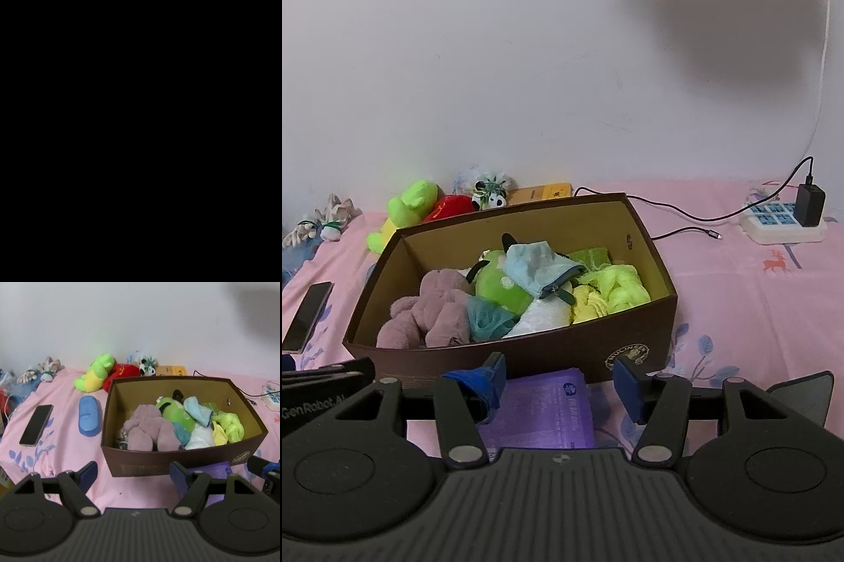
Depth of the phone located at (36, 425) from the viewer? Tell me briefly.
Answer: Its depth is about 433mm.
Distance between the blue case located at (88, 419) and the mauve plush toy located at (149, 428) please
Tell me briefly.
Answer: Just about 197mm.
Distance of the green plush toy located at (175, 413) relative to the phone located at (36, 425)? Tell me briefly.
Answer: That's roughly 414mm.
